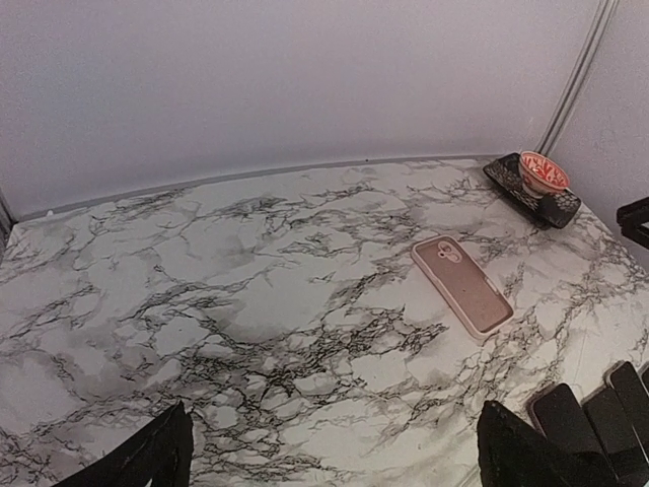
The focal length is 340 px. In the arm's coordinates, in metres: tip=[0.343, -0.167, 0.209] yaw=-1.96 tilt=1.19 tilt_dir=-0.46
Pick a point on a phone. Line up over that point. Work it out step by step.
Phone: pixel (458, 278)
Where the gripper would land: (296, 481)
Gap right in the picture ≈ 0.196 m
Gap up in the picture ≈ 0.236 m
Picture right, in the arm's axes = (cos(yaw), sin(yaw)) = (cos(-1.96), sin(-1.96)) = (-0.379, -0.925)
Picture up, in the arm's axes = (-sin(yaw), cos(yaw)) = (0.925, -0.379)
Move = gap right × picture right + gap up × picture up = 0.196 × (-0.379, -0.925) + 0.236 × (0.925, -0.379) = (0.144, -0.271) m
Target = tip + move = (0.343, -0.167) + (0.144, -0.271) = (0.487, -0.438) m
Length of the move = √(0.144² + (-0.271)²) = 0.307 m
Lined up before the move (within 0.02 m)? 0.307 ≥ 0.02, so no
